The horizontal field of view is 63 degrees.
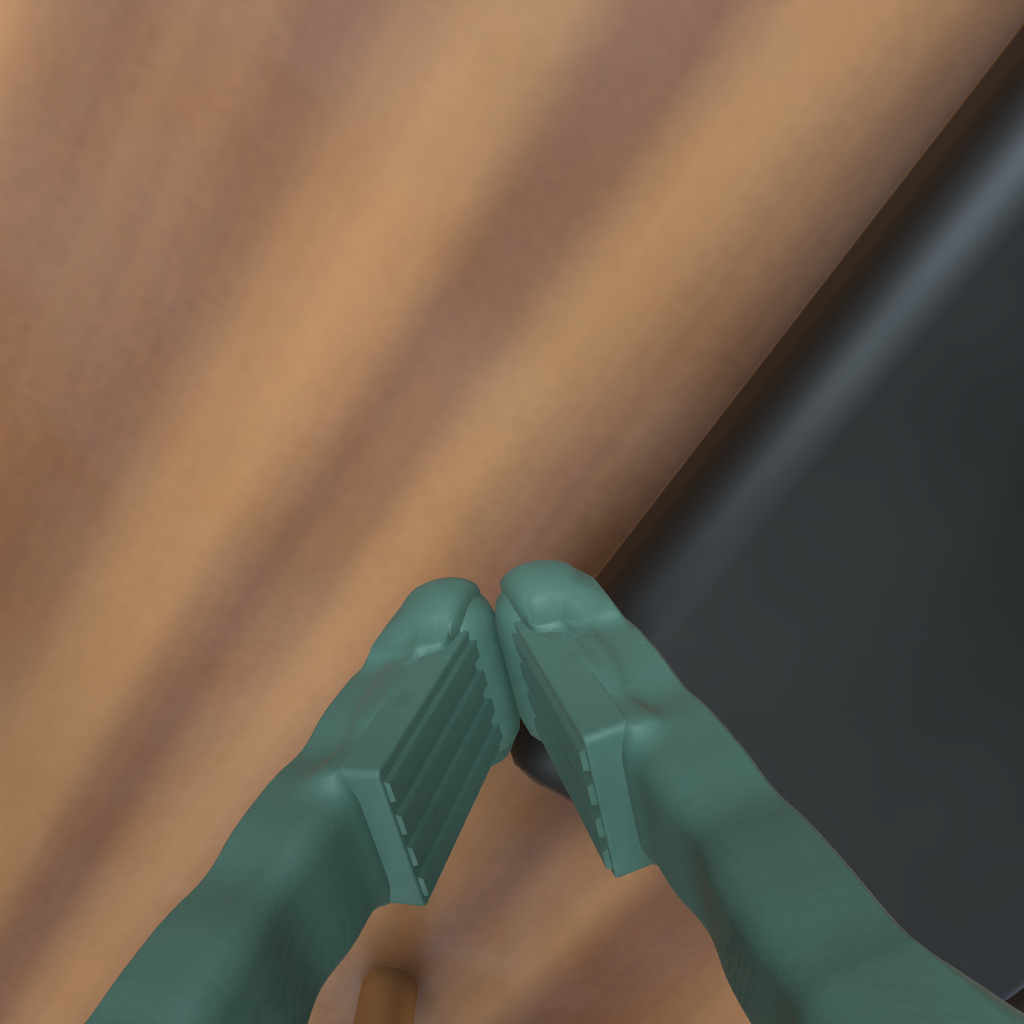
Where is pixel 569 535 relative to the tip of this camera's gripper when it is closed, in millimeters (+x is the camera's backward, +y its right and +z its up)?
(-42, 13, 16)

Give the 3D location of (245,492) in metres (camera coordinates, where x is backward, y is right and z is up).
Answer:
(-0.174, -0.056, 0.004)

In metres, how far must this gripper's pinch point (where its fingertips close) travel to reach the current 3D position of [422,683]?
0.028

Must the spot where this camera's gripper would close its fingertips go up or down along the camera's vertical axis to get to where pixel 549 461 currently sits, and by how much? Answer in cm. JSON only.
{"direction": "up", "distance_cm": 3.2}

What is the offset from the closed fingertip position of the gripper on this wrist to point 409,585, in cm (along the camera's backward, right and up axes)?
(-4.7, -2.2, 0.5)

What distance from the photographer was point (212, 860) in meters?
0.215

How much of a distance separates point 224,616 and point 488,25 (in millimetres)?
130

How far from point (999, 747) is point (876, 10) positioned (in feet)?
0.440

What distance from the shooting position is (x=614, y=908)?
0.219 m

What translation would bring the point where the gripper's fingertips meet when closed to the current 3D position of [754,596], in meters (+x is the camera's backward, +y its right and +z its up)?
(-0.013, 0.043, 0.006)

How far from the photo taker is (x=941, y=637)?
0.489 feet

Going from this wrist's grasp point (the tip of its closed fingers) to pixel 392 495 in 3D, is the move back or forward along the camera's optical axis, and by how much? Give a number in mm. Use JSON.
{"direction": "forward", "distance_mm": 39}

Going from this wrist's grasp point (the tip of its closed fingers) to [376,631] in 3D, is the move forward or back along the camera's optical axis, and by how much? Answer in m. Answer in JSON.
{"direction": "forward", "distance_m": 0.052}

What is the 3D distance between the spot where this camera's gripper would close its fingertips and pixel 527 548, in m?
0.045

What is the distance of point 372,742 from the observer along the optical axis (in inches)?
3.92

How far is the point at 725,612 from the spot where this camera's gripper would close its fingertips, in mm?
41

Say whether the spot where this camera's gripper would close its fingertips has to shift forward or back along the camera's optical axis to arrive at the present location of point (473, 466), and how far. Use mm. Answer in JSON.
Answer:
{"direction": "forward", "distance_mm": 36}

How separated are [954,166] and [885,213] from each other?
0.040ft

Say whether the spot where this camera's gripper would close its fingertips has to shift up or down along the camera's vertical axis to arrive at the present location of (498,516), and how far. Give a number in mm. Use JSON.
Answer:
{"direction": "up", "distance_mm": 20}

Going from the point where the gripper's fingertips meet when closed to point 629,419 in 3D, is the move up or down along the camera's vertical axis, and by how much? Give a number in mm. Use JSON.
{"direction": "up", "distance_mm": 40}
